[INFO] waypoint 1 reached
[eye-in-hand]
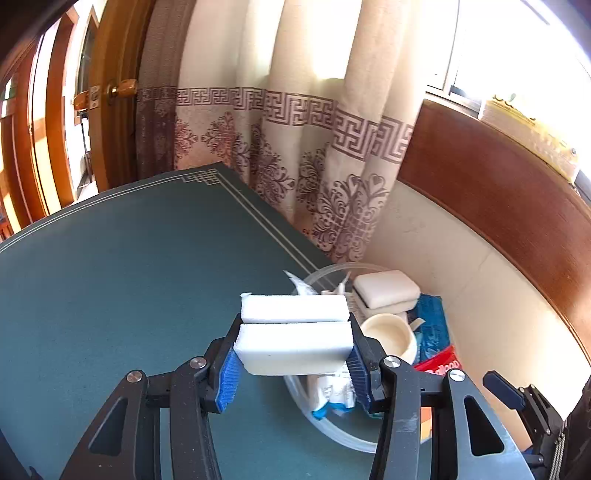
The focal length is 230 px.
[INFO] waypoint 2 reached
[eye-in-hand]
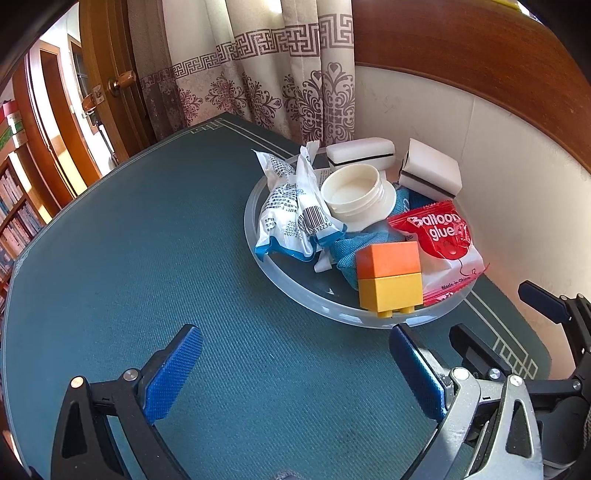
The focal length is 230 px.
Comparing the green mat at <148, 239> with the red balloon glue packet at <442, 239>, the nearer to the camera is the red balloon glue packet.
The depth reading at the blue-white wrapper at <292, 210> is 15.0 cm.
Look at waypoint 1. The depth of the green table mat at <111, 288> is 21.2 cm.
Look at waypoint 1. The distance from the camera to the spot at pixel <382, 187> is 24.3 cm.
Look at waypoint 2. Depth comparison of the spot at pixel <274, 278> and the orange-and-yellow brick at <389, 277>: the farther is the spot at pixel <274, 278>.
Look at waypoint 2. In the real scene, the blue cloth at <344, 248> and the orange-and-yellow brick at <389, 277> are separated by 4.9 cm, point to point.
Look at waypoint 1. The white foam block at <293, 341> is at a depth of 8.9 cm.
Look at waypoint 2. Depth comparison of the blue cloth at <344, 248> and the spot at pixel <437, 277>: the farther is the blue cloth at <344, 248>.
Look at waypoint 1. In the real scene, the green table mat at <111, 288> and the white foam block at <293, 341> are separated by 26.1 cm, point to point.
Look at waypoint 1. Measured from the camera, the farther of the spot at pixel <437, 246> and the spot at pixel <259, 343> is the spot at pixel <437, 246>.
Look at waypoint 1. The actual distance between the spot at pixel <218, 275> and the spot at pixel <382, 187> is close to 22.5 cm.
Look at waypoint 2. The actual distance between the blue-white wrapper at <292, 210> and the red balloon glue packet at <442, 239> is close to 10.7 cm.
